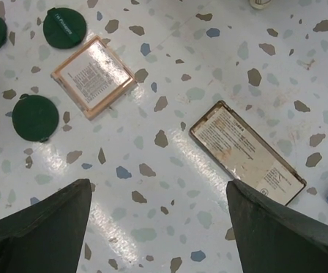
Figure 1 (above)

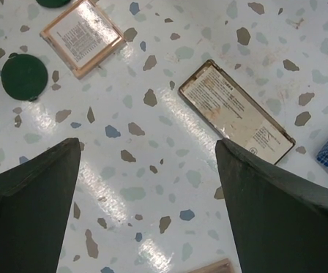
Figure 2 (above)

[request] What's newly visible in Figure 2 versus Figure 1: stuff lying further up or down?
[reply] Down.
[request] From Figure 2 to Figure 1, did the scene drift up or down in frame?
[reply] Down.
